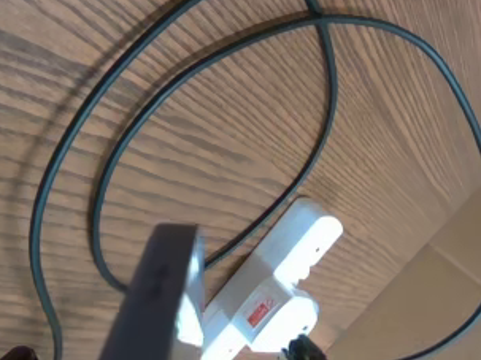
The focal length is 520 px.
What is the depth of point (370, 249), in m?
0.56
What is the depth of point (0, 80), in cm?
18.2
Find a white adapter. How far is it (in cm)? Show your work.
Location: (259, 311)
Edges: (234, 276), (302, 332)
Size in pixels = √((302 - 234)² + (332 - 276)²) = 88 px
Actual size ≈ 6.3 cm
Depth = focal length · actual size / size in pixels = 520 · 6.3 / 88 = 37.2 cm
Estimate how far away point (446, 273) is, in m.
0.67
